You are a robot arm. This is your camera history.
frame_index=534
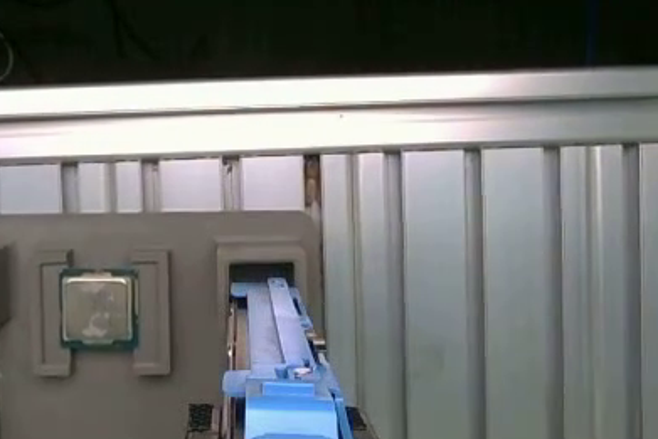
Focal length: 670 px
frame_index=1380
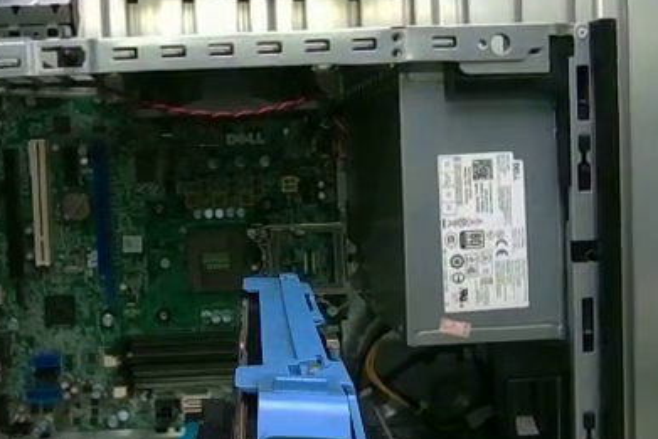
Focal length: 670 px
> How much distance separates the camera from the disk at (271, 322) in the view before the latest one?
Around 0.203 m
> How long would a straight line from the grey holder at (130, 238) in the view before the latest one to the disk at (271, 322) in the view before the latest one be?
Around 0.131 m
